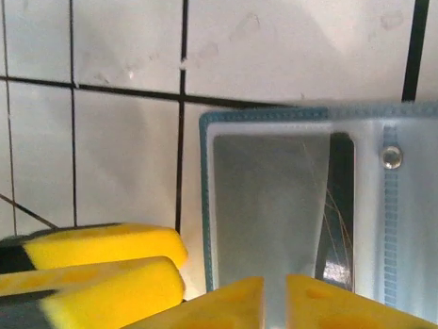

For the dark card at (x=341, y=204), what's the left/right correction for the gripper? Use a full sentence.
The left/right gap between the gripper fingers and the dark card at (x=341, y=204) measures 0.9 in to the right.
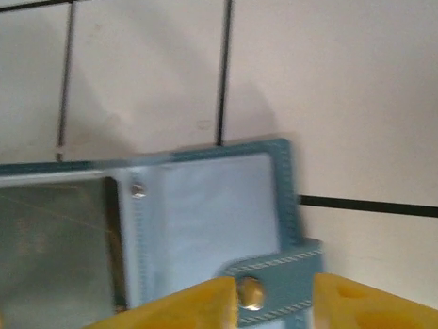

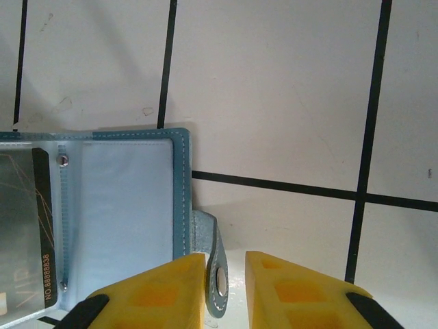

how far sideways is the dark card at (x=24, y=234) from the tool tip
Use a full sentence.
Measured sideways from the fingers, the position of the dark card at (x=24, y=234) is 4.0 in to the left.
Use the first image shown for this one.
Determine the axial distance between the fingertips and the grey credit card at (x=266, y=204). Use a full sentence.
Along the tool axis, the grey credit card at (x=266, y=204) sits beyond the tool tip by 2.1 in.
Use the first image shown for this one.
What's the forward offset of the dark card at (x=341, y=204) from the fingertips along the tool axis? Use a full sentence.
Projected onto the approach axis, the distance from the fingertips to the dark card at (x=341, y=204) comes to 1.4 in.
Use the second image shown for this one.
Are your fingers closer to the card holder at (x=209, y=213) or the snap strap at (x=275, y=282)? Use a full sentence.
Looking at the card holder at (x=209, y=213) and the snap strap at (x=275, y=282), the one closer to the robot's fingers is the snap strap.
